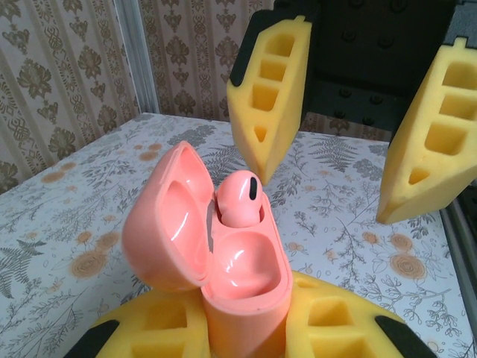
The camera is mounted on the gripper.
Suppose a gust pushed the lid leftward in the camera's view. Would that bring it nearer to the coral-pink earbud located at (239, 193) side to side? no
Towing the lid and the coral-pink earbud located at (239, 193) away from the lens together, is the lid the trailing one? yes
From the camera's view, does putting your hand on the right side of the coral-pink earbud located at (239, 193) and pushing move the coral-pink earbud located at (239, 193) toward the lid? yes
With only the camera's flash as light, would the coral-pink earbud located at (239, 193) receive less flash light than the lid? yes
